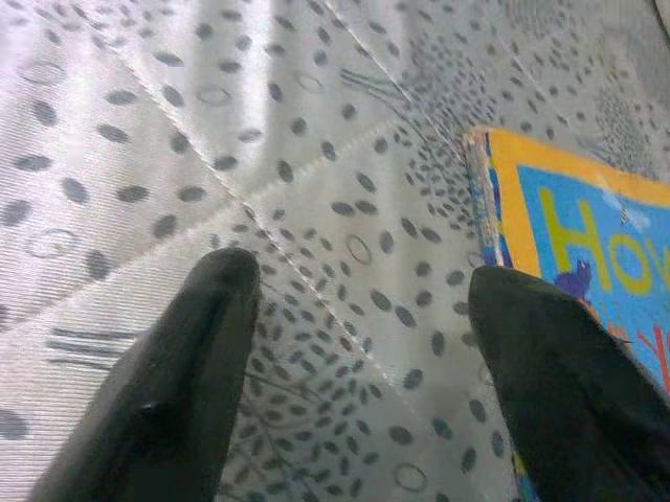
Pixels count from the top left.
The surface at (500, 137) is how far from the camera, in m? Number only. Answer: 0.182
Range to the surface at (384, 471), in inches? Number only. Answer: 4.4
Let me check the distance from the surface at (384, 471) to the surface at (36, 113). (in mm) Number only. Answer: 132
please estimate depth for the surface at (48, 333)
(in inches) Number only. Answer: 3.7
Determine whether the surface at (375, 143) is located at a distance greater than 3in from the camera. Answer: yes
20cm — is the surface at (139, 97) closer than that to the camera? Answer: yes
